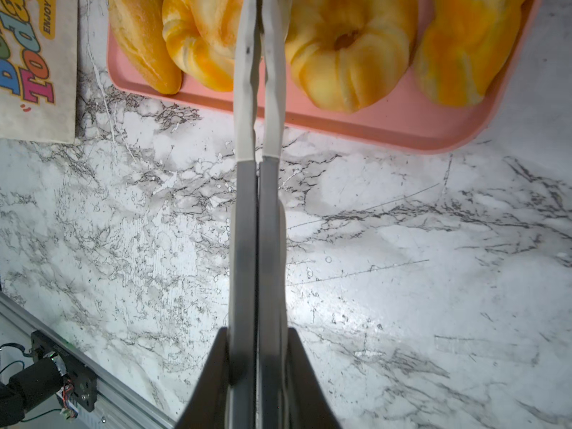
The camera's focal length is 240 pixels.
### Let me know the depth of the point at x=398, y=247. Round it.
20 cm

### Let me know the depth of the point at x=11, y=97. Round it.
24 cm

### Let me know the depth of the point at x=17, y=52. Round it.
24 cm

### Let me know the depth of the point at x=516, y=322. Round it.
19 cm

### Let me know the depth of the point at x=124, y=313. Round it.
34 cm

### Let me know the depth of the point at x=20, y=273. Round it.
44 cm

